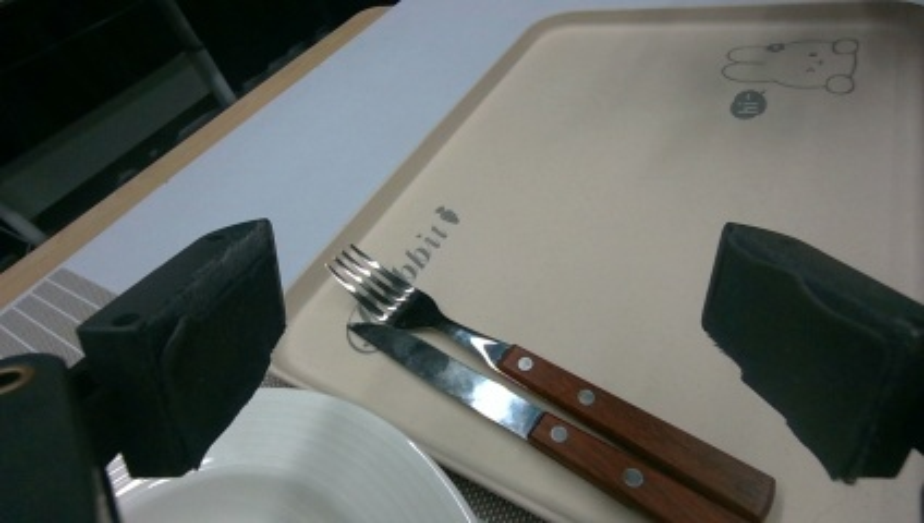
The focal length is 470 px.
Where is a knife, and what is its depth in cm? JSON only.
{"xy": [619, 473], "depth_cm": 15.4}
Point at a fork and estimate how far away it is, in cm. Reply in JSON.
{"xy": [713, 473], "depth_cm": 14.8}
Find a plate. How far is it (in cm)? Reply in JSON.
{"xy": [310, 463], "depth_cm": 16.2}
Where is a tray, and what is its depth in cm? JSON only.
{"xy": [652, 125], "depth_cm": 29.4}
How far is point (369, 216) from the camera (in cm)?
28.6
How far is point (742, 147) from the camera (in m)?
0.26
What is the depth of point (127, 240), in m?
0.35
